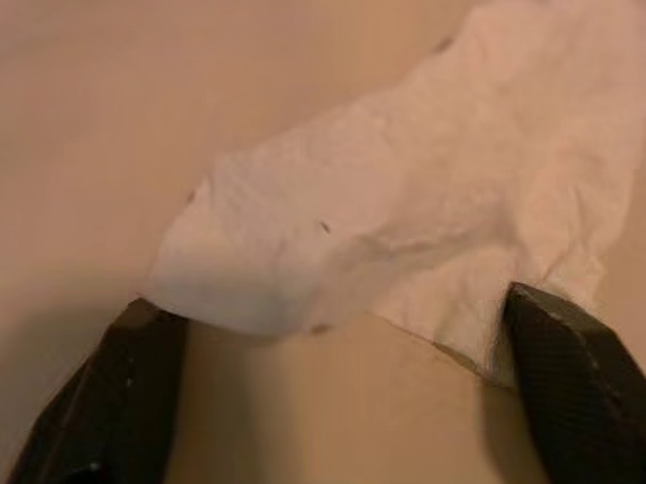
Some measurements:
What is the depth value of the crumpled tissue located at <439, 236>?
1) 0.100 meters 2) 0.422 meters 3) 0.205 meters 4) 0.868 meters
Answer: 1
How far back is the point at <296, 14> relative to the point at <574, 316>, as seen by the camera?
1) 0.053 meters 2) 0.074 meters
Answer: 1
which of the point at <503, 85> and the point at <620, 390> does the camera see from farther away
1) the point at <503, 85> 2) the point at <620, 390>
Answer: 1
What depth would a depth sensor at the camera report for the point at <500, 415>?
1) 0.160 meters 2) 0.098 meters 3) 0.259 meters
Answer: 2
the depth at the point at <42, 266>?
1) 0.203 meters 2) 0.400 meters 3) 0.103 meters 4) 0.787 meters
Answer: 3
